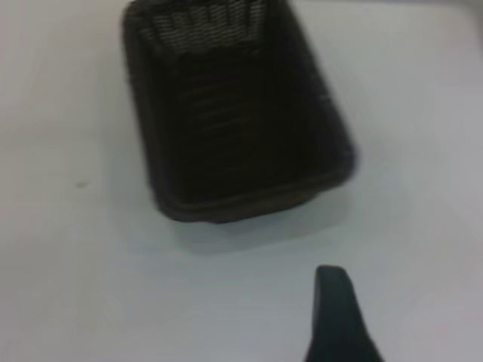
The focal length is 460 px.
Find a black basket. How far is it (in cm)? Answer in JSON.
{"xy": [227, 114], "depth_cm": 57.5}
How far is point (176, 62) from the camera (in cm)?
60.9
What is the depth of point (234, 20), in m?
0.584
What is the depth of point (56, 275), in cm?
48.3
